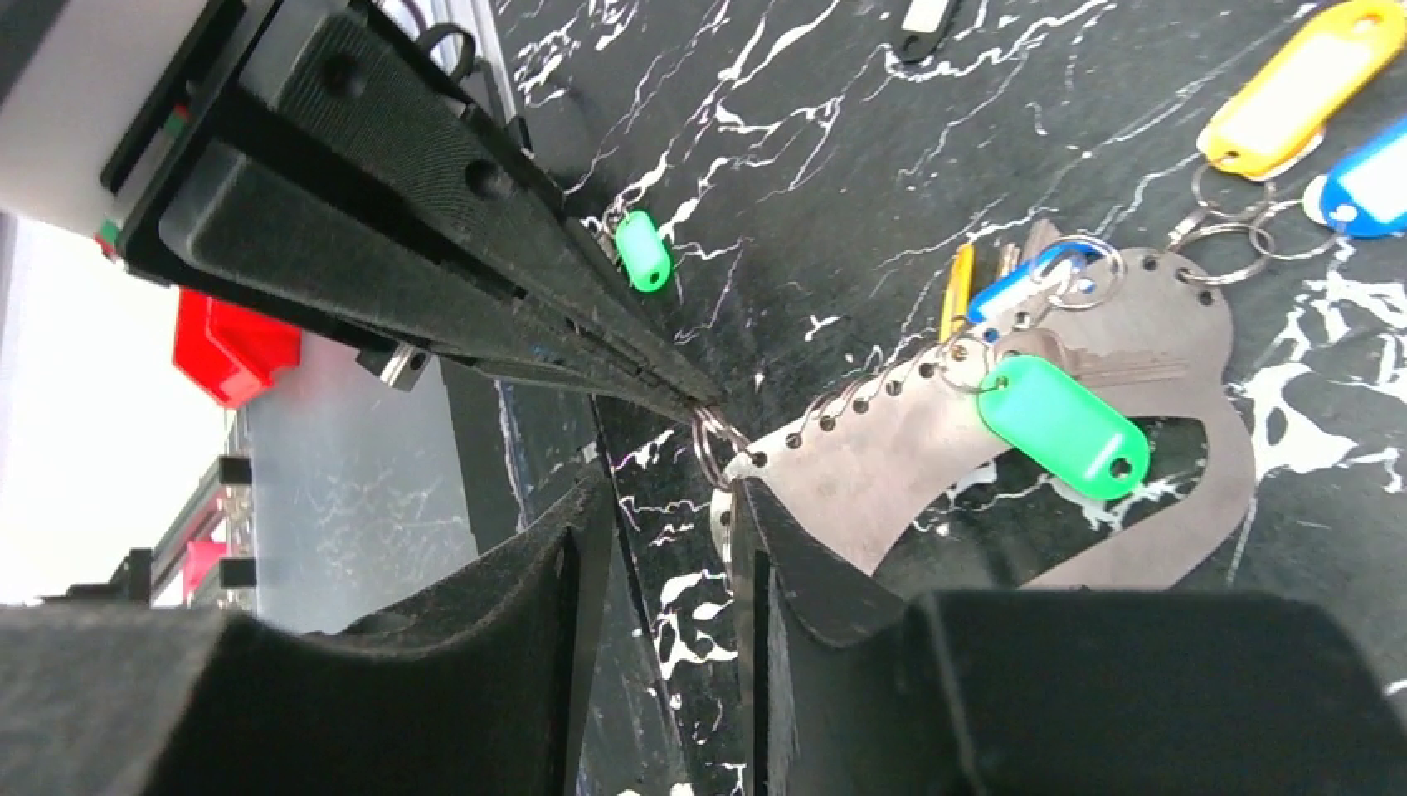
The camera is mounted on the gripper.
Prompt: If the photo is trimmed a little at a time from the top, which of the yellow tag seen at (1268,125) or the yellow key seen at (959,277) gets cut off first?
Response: the yellow tag

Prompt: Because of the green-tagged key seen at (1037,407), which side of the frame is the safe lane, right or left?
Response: left

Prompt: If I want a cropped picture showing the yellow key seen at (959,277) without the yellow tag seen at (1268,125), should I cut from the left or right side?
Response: right

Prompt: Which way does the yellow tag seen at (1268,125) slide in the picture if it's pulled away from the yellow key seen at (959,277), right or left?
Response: right

